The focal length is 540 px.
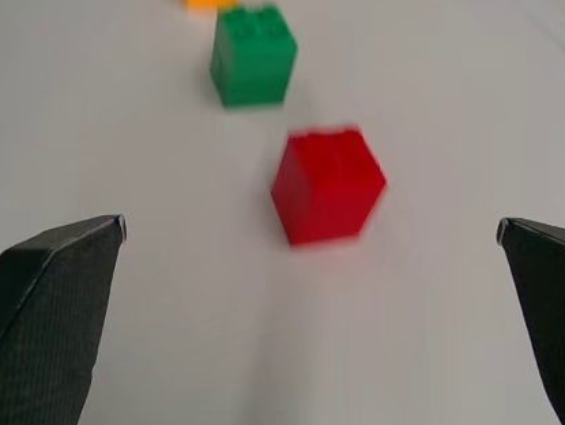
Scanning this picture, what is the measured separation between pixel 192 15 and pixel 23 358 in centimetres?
26.9

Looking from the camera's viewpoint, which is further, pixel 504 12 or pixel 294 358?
pixel 504 12

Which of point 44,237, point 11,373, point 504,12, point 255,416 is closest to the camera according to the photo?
point 11,373

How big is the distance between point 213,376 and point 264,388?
0.058ft

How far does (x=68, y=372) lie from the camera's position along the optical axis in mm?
75

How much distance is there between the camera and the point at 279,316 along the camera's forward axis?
199 mm

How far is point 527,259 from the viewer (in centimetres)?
9.2

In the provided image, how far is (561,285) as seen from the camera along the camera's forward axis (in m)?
0.081

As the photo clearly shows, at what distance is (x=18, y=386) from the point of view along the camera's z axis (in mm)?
62

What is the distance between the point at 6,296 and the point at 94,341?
0.025m

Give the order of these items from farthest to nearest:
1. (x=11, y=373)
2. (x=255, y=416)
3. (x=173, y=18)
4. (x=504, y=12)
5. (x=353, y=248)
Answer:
(x=504, y=12) → (x=173, y=18) → (x=353, y=248) → (x=255, y=416) → (x=11, y=373)

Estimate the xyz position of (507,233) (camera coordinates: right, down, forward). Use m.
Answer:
(0.042, 0.004, 0.099)

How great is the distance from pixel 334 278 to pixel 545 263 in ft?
0.427

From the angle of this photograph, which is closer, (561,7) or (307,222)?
(307,222)

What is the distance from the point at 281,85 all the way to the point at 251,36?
0.093ft

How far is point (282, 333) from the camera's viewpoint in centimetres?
19.5

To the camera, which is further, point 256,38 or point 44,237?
point 256,38

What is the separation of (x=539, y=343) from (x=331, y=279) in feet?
0.419

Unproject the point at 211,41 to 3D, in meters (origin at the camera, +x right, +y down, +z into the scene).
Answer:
(-0.039, -0.093, 0.287)

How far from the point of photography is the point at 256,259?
0.212 metres

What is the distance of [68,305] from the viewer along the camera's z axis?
75 mm

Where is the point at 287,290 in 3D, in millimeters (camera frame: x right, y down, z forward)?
(2, 30, 206)

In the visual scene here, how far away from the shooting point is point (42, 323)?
6.8 centimetres
